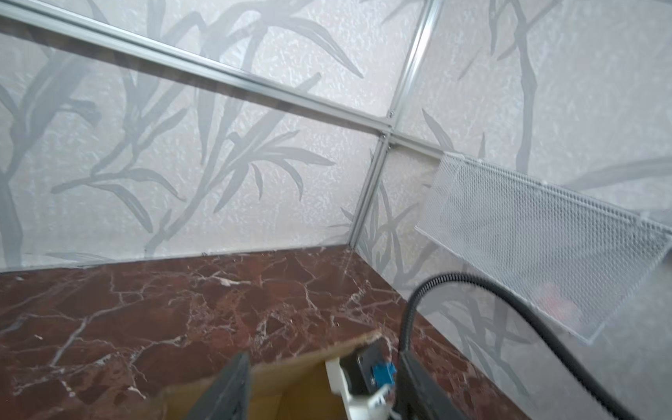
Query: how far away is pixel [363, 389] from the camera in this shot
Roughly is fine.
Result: 22 cm.
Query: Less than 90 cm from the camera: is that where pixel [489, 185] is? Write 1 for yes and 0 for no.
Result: 1
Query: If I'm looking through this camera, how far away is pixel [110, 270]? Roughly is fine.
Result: 49 cm.
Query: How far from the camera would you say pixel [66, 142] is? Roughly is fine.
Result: 43 cm.
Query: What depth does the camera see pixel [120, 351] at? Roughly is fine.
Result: 37 cm.
